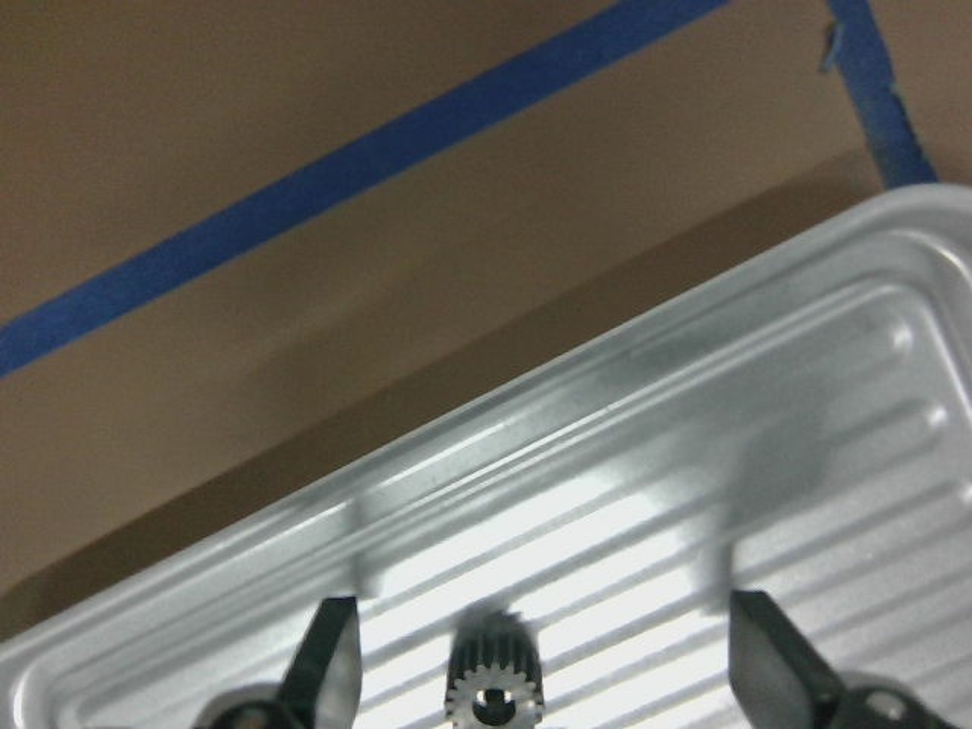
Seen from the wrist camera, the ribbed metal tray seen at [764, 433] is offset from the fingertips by 47 millimeters right.
